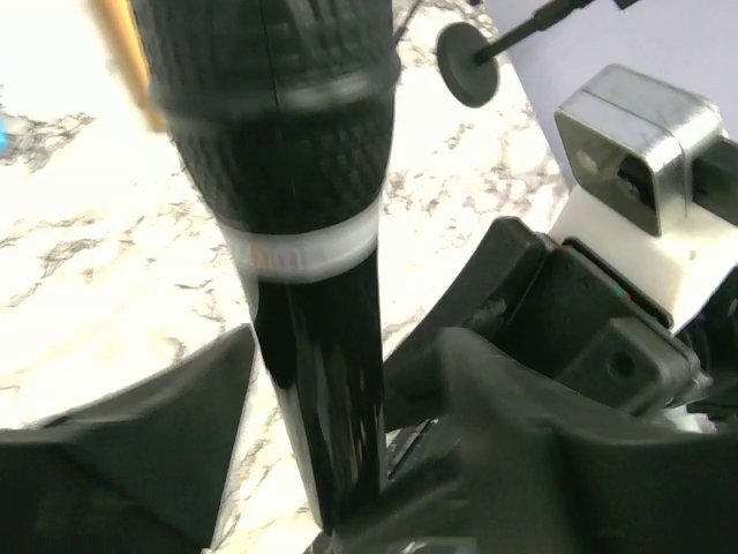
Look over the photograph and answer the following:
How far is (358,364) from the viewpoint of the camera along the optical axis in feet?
0.36

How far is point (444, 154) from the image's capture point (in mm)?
553

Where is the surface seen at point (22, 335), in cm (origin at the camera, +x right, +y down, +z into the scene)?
(-22.4, 3.4, 28.6)

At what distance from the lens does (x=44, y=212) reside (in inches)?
11.79

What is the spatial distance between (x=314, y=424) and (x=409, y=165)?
43.3cm

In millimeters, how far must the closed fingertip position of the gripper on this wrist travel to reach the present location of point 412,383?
42

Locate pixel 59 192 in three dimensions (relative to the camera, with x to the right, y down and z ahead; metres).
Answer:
(-0.214, -0.062, 0.306)

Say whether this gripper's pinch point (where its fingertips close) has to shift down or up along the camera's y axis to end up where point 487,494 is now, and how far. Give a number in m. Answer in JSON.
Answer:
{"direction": "down", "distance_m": 0.025}

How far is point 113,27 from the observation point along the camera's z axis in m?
0.32

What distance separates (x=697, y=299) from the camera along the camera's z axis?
146 millimetres

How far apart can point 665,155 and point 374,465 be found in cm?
12.3

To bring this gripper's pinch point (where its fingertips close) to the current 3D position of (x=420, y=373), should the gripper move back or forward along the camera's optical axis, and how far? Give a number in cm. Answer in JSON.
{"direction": "forward", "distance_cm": 2.7}

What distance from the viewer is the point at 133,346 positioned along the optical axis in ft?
1.06

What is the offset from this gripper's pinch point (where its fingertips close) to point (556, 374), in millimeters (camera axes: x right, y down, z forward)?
(73, 14, 14)

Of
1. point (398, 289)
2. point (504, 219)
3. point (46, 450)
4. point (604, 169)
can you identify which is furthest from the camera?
point (398, 289)

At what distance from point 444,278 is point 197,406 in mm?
448

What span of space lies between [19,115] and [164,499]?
32.6cm

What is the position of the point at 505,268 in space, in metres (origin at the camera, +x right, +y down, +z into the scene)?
(0.049, -0.005, 0.165)

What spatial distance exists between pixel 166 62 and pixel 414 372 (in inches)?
5.42

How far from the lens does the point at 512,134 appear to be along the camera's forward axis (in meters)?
0.65

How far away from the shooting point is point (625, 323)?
136 mm

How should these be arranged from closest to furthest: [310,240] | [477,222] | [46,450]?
[46,450], [310,240], [477,222]

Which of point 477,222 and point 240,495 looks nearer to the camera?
point 240,495

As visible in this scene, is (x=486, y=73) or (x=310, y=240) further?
(x=486, y=73)

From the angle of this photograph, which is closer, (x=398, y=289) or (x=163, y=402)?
(x=163, y=402)

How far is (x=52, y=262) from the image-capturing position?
11.79 inches

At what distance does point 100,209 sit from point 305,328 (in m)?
0.29
